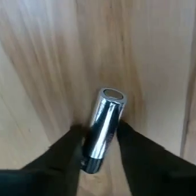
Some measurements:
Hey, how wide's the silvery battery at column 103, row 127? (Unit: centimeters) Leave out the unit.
1.1

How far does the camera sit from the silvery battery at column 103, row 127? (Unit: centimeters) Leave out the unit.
8.1

